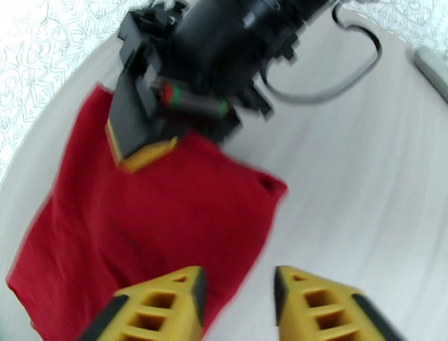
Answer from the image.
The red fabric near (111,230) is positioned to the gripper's left.
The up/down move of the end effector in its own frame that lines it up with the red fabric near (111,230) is 2 inches down.
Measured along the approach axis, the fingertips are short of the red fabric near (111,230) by 3 inches.
